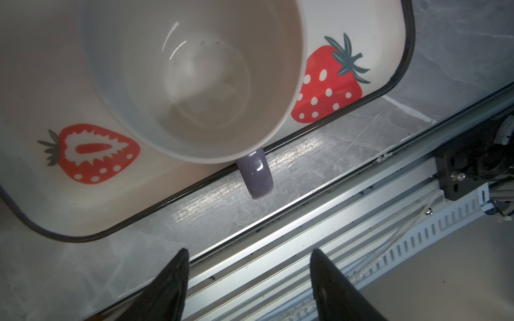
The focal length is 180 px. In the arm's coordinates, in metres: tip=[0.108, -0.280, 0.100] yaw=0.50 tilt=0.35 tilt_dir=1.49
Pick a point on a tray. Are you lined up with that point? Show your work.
Tray: at (41, 194)
Where the gripper would land: (231, 195)
Error right in the image ~ -0.151 m
Error up in the image ~ 0.013 m
Image right, in the arm's axes = (cos(yaw), sin(yaw)) = (cos(0.50), sin(0.50)) = (0.878, 0.479)
Image up, in the arm's axes = (-sin(yaw), cos(yaw)) = (-0.479, 0.878)
Move = error right * image right + error up * image up = -0.151 * (0.878, 0.479) + 0.013 * (-0.479, 0.878) = (-0.139, -0.061) m
New position = tip + move = (0.108, -0.280) + (-0.139, -0.061) = (-0.031, -0.341) m
Distance to move = sqrt((-0.139)**2 + (-0.061)**2) = 0.152 m
Lined up (within 0.02 m)? 0.152 >= 0.02, so no
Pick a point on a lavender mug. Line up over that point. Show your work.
Lavender mug: at (194, 77)
Where the gripper would land: (231, 195)
Error right in the image ~ -0.029 m
Error up in the image ~ 0.100 m
Image right, in the arm's axes = (cos(yaw), sin(yaw)) = (cos(0.50), sin(0.50)) = (0.878, 0.479)
Image up, in the arm's axes = (-sin(yaw), cos(yaw)) = (-0.479, 0.878)
Move = error right * image right + error up * image up = -0.029 * (0.878, 0.479) + 0.100 * (-0.479, 0.878) = (-0.073, 0.074) m
New position = tip + move = (0.108, -0.280) + (-0.073, 0.074) = (0.035, -0.206) m
Distance to move = sqrt((-0.073)**2 + 0.074**2) = 0.104 m
Lined up to begin with (within 0.02 m)? 0.104 >= 0.02, so no
